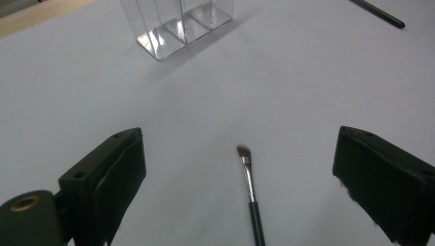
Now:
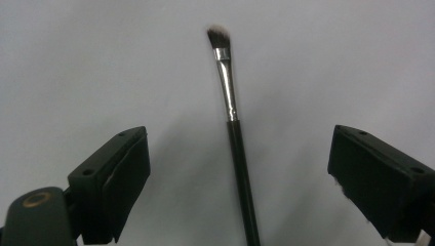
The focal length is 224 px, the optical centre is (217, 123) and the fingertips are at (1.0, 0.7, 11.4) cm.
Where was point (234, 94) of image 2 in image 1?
[253, 186]
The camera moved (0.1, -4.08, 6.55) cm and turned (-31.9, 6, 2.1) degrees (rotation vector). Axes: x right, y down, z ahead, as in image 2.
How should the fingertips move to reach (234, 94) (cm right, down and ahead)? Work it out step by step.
Match in image 1: (253, 186)
Lens distortion: small
With the camera's turn undone = (253, 186) rotated by (31.9, -6, -2.1) degrees = (229, 57)
Shift in y = 57 - 94 = -37 px
Pixels from centre = 57 - 123 = -66 px
Depth = (focal length * move down - pixels from centre * move ahead) / shift = (224 * (-4.08) - (-66) * 6.55) / (-37) = (-913.92 - (-432.3)) / (-37) = -481.62 / (-37) = 13.0 cm
Right of the camera = (x - centre x) * depth / focal length = (234 - 217) * 13.0 / 224 = 1.0 cm
Down from the camera = (y - centre y) * depth / focal length = (94 - 123) * 13.0 / 224 = -1.7 cm
From the fingertips = (right, down, depth) - fingertips = (1.0, -1.7, 13.0) - (1.0, 0.7, 11.4) = (0.0, -2.4, 1.6) cm
Between the fingers? no
